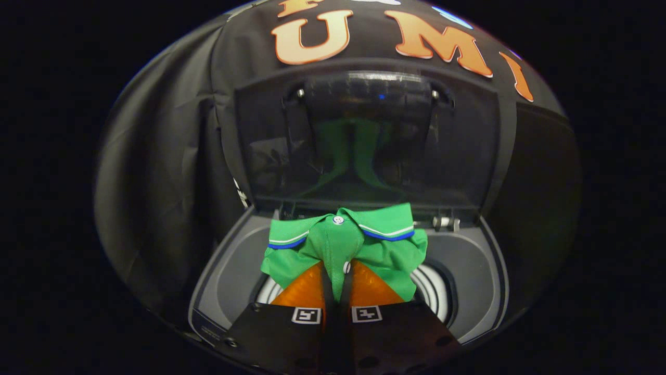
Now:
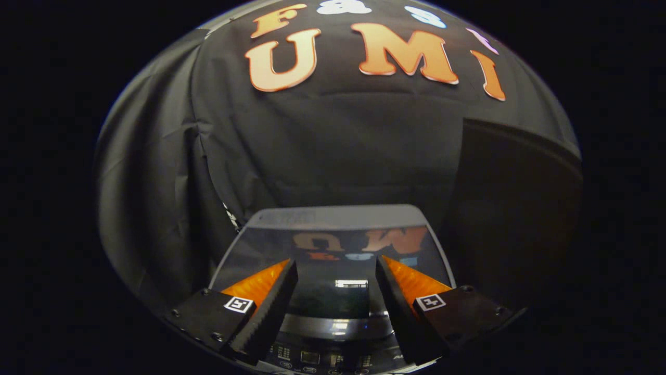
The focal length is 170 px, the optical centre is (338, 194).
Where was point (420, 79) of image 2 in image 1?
[456, 68]
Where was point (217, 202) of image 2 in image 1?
[227, 178]
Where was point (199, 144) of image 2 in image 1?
[213, 115]
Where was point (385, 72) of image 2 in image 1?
[422, 55]
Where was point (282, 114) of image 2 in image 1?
[309, 86]
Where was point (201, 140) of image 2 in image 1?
[216, 111]
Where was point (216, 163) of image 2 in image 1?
[230, 135]
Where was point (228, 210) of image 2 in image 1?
[238, 188]
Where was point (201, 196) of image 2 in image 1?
[210, 170]
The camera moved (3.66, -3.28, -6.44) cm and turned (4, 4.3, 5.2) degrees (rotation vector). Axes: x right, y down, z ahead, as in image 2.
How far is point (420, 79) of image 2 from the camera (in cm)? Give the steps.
Same point in image 1: (456, 68)
Lens distortion: too large to triangulate
Depth ≈ 40.9 cm
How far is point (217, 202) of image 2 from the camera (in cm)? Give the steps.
Same point in image 1: (227, 178)
Lens distortion: too large to triangulate
Depth ≈ 64.1 cm
